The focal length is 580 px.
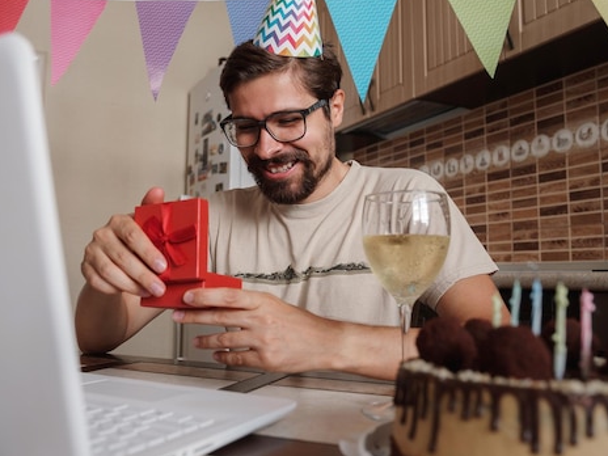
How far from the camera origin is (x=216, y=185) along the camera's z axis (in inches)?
118

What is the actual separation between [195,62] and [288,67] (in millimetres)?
2296

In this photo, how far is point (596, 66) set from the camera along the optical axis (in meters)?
2.05

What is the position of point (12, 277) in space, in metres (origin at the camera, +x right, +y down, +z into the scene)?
(-0.14, 0.02, 0.28)

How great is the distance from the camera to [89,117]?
126 inches

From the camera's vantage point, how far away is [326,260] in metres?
1.40

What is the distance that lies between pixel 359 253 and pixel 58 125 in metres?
2.36

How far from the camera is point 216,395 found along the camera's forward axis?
0.64 metres

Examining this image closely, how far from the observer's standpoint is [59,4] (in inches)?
65.2

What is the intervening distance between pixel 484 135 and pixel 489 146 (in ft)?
0.19

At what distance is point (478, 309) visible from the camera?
1142 millimetres

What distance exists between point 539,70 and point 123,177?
223 centimetres

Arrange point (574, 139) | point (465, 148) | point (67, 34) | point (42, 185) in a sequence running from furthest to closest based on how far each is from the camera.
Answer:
1. point (465, 148)
2. point (574, 139)
3. point (67, 34)
4. point (42, 185)

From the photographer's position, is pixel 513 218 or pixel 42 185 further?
pixel 513 218

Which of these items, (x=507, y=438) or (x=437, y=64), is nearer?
(x=507, y=438)

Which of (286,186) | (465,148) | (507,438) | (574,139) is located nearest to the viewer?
(507,438)

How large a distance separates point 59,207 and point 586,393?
10.2ft

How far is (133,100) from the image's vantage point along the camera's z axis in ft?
10.9

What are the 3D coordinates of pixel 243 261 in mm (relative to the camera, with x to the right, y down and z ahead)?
(-157, 86, 1489)

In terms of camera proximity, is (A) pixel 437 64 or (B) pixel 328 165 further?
(A) pixel 437 64

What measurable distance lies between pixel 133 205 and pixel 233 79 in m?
2.08

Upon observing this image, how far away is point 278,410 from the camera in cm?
55

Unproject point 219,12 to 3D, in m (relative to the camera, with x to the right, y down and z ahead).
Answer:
(-0.53, -1.34, 3.58)
